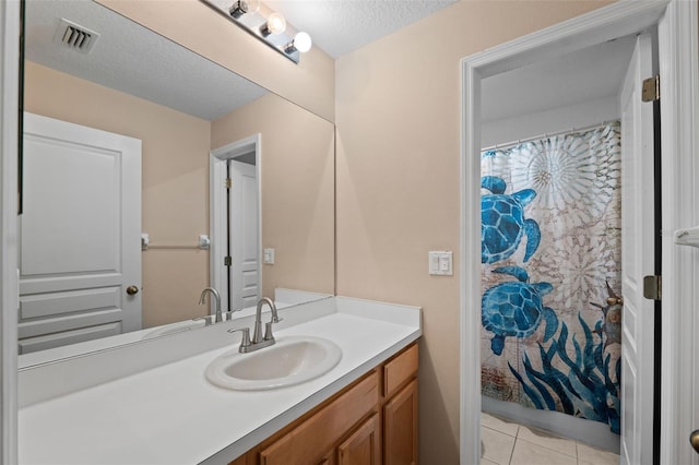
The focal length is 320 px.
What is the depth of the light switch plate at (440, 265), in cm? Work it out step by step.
Opposite edges: (440, 250), (440, 275)
Real size ≈ 11.6 cm
Apparent size = 275 - 250 = 25 px
Distance from the camera = focal length * real size / apparent size = 320 * 11.6 / 25 = 148.5 cm
